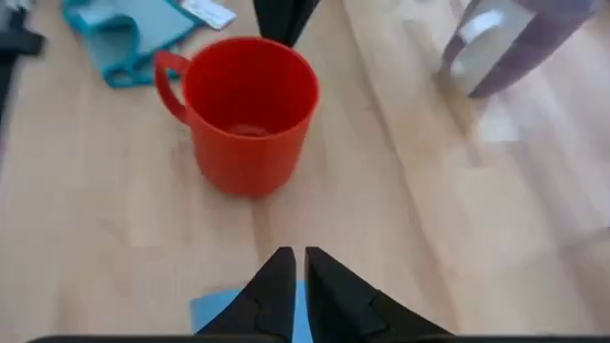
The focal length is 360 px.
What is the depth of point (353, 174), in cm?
30.8
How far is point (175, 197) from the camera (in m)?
0.281
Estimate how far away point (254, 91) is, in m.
0.272
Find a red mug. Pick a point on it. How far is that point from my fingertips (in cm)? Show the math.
Where the fingertips would meet: at (304, 260), depth ≈ 10.9 cm
Red mug: at (249, 78), depth ≈ 26.2 cm
Forward = object depth - fingertip depth = 26.2 - 10.9 = 15.3 cm
Right of the fingertips ≈ -2.6 cm
Down from the fingertips ≈ -10.8 cm
Straight-line distance = √(forward² + right² + down²) = √(15.3² + (-2.6)² + (-10.8)²) = 18.9 cm
